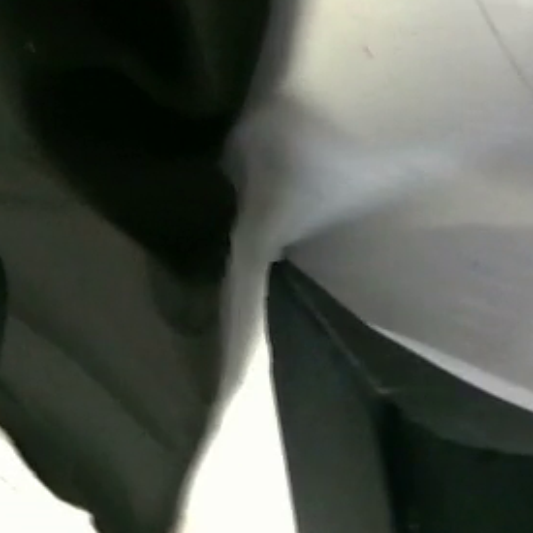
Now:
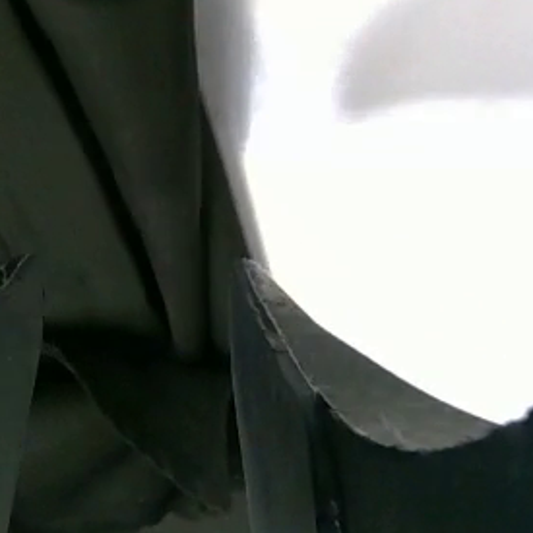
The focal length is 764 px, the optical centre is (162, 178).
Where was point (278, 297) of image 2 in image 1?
on the gripper
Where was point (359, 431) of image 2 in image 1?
on the gripper
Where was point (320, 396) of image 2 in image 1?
on the gripper
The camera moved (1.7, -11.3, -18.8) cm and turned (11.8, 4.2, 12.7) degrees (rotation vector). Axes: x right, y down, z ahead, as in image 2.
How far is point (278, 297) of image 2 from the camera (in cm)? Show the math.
In image 1: it moves with the camera, so can't triangulate
Depth by eye ~ 12.0 cm
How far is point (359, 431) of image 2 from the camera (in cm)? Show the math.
In image 1: it moves with the camera, so can't triangulate
Depth by eye ~ 6.5 cm
